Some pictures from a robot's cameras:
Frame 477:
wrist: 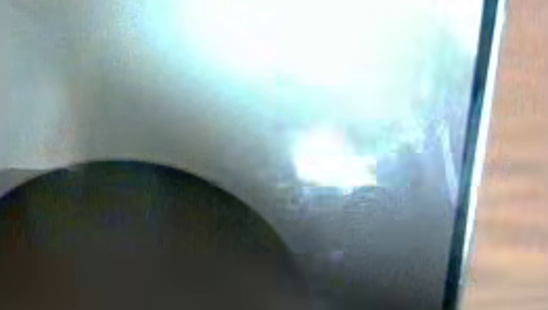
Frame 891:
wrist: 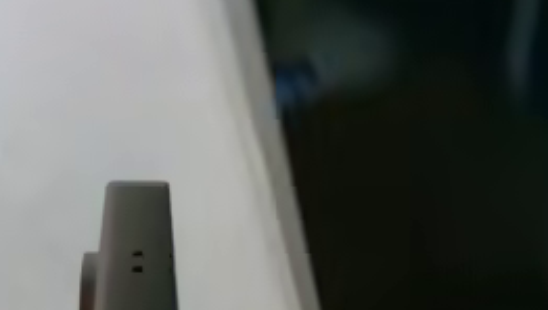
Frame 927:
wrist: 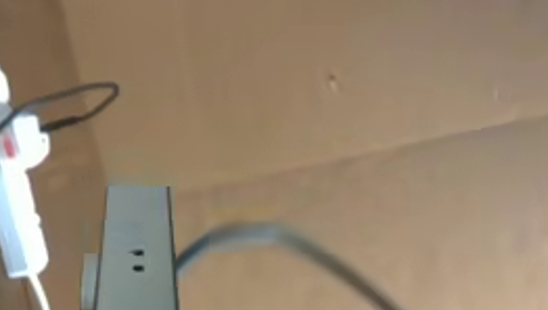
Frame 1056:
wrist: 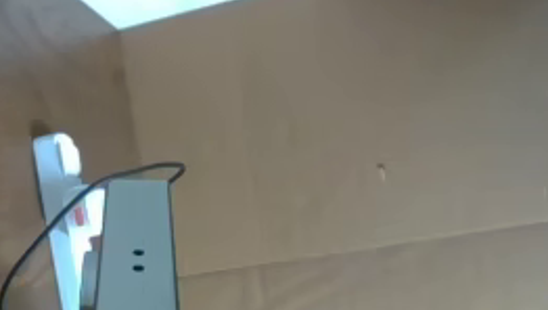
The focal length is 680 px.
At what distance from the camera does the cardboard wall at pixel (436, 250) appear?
104.5 cm.

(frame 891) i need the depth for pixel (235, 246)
66.2 cm.

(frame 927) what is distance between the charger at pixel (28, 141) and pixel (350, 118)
53.4 cm.

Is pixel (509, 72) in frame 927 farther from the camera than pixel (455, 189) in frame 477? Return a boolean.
True

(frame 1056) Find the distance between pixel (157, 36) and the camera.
111.2 cm.

